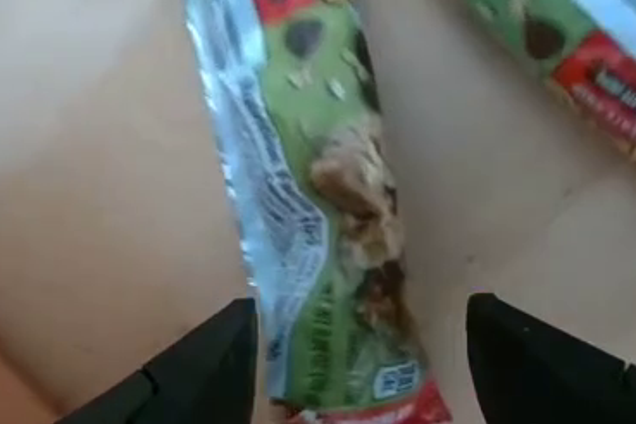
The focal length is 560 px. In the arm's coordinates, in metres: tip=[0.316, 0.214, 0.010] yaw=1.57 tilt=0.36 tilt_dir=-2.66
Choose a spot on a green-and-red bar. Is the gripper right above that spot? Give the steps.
Green-and-red bar: pixel (319, 195)
Going straight down, the gripper lands at: (357, 313)
Gap right in the picture ≈ -0.006 m
Gap up in the picture ≈ 0.023 m
Picture right, in the arm's axes = (cos(yaw), sin(yaw)) = (cos(1.57), sin(1.57)) = (0.001, 1.000)
Picture up, in the arm's axes = (-sin(yaw), cos(yaw)) = (-1.000, 0.001)
Move = gap right · picture right + gap up · picture up = -0.006 · (0.001, 1.000) + 0.023 · (-1.000, 0.001) = (-0.023, -0.006) m
New position = tip + move = (0.316, 0.214) + (-0.023, -0.006) = (0.293, 0.208) m
Distance to move = √((-0.023)² + (-0.006)²) = 0.024 m
Lined up (within 0.02 m)? 0.024 ≥ 0.02, so no
